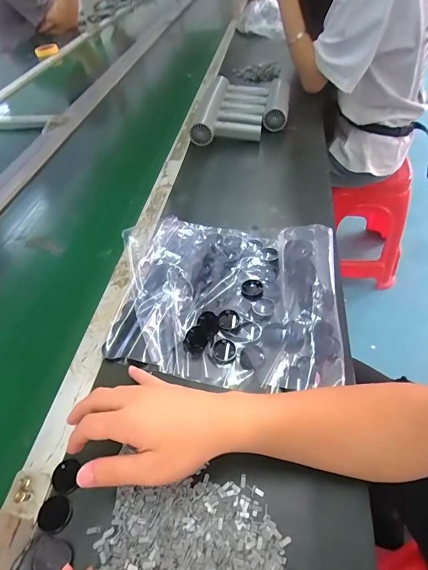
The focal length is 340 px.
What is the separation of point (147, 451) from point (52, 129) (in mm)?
966

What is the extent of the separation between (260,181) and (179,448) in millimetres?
581

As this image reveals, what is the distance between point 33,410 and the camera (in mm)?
533

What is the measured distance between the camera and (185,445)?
0.949ft

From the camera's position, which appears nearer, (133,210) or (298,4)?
(133,210)

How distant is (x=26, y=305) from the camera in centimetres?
56.2

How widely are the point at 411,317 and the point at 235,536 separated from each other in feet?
3.988

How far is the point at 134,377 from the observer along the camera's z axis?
39.6cm

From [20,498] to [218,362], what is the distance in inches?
9.47

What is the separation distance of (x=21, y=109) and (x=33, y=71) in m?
0.375

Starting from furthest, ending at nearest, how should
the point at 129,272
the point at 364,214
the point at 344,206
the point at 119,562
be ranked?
the point at 364,214, the point at 344,206, the point at 129,272, the point at 119,562

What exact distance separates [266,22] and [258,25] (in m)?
0.049

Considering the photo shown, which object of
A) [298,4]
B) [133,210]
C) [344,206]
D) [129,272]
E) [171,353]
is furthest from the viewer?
[344,206]

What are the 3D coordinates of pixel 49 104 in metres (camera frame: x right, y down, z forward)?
(-0.892, -0.982, 1.872)

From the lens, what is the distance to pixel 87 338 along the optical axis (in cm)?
46.2

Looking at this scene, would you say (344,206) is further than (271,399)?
Yes

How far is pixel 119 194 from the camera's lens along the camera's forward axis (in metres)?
0.703

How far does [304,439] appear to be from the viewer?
0.308 metres

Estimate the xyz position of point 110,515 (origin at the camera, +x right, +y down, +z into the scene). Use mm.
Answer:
(-98, 218, 325)

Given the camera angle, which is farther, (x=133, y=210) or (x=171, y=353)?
(x=133, y=210)

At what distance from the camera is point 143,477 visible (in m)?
0.281

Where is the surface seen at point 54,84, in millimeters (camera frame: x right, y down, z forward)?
(-831, -1043, 1792)

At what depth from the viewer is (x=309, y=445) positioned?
308mm
